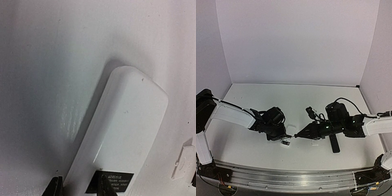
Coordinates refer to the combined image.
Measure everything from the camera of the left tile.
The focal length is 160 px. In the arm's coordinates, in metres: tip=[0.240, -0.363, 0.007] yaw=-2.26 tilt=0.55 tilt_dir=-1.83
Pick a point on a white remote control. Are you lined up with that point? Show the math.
White remote control: pixel (122, 126)
Spot straight below the gripper: (79, 184)
Offset right in the image: about 0.024 m
Offset up in the image: about 0.037 m
Image right, in the arm's axes = (cos(yaw), sin(yaw)) = (cos(-2.26), sin(-2.26)) = (-0.636, -0.772)
Image up, in the arm's axes = (-sin(yaw), cos(yaw)) = (0.772, -0.636)
Move = offset right * image right + offset up * image up = 0.024 * (-0.636, -0.772) + 0.037 * (0.772, -0.636) = (0.013, -0.042) m
Target = tip + move = (0.240, -0.363) + (0.013, -0.042) = (0.253, -0.405) m
Length of the move = sqrt(0.013^2 + (-0.042)^2) = 0.044 m
Lined up (within 0.02 m)? 0.044 >= 0.02, so no
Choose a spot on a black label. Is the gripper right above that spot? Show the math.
Black label: pixel (116, 182)
Spot straight below the gripper: (79, 184)
Offset right in the image: about 0.025 m
Offset up in the image: about -0.005 m
Image right, in the arm's axes = (cos(yaw), sin(yaw)) = (cos(-2.26), sin(-2.26)) = (-0.636, -0.772)
Image up, in the arm's axes = (-sin(yaw), cos(yaw)) = (0.772, -0.636)
Move = offset right * image right + offset up * image up = 0.025 * (-0.636, -0.772) + (-0.005) * (0.772, -0.636) = (-0.020, -0.016) m
Target = tip + move = (0.240, -0.363) + (-0.020, -0.016) = (0.220, -0.379) m
Length of the move = sqrt((-0.020)^2 + (-0.016)^2) = 0.026 m
Lined up (within 0.02 m)? 0.026 >= 0.02, so no
